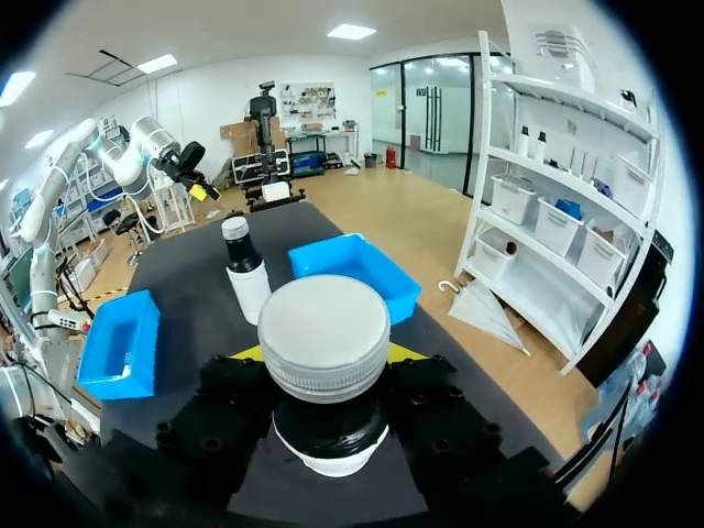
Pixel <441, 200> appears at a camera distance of 2953 mm.
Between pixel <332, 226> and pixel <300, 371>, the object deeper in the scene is pixel <332, 226>.
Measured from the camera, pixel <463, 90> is 2400 mm away.
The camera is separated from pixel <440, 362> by 83 mm.
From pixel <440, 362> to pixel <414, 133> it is 4486 mm.
